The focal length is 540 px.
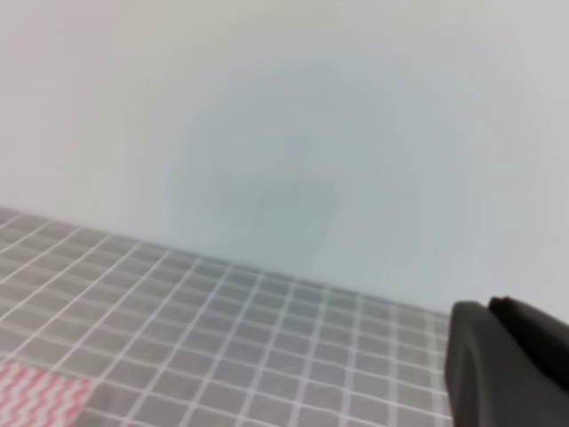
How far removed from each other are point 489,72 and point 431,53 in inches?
2.58

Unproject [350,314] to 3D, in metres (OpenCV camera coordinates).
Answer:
(0.099, 0.112, 0.712)

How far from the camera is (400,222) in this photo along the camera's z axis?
70.5 centimetres

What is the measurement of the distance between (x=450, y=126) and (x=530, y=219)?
15.2 centimetres

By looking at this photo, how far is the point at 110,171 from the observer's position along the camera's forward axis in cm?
77.3

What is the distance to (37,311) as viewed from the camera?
59.6 cm

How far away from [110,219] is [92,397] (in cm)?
36.0

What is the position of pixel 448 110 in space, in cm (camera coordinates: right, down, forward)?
(20.0, -13.7, 62.8)

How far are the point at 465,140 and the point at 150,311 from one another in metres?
0.421

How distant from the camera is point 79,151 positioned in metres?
0.771

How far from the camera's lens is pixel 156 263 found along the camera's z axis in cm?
74.1

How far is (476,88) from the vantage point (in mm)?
609

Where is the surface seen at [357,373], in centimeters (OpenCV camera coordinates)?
(9.1, 15.9, 60.0)

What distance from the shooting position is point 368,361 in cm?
62.3

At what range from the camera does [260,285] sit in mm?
739

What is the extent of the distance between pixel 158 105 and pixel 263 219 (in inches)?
8.10

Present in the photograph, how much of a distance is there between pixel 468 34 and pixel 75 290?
531mm

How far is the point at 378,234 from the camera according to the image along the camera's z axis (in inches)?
28.35
